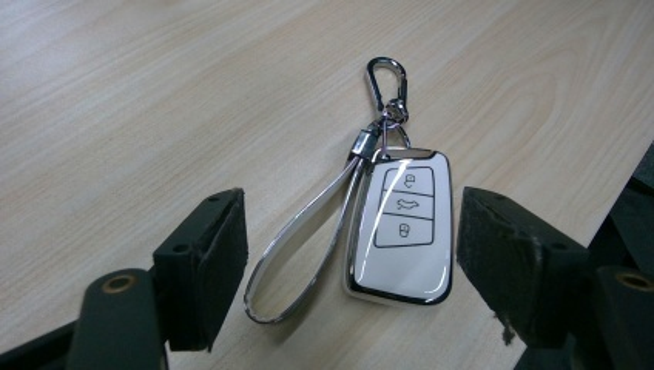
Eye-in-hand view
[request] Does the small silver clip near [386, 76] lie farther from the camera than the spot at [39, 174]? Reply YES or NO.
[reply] YES.
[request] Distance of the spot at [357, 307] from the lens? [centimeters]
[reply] Close to 12.9 centimeters.
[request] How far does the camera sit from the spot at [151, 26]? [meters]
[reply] The depth is 0.178 meters.
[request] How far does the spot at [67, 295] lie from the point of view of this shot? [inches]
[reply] Roughly 4.7 inches.
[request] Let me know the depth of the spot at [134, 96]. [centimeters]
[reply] I'd estimate 15.9 centimeters.
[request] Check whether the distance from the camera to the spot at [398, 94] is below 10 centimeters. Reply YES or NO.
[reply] NO.
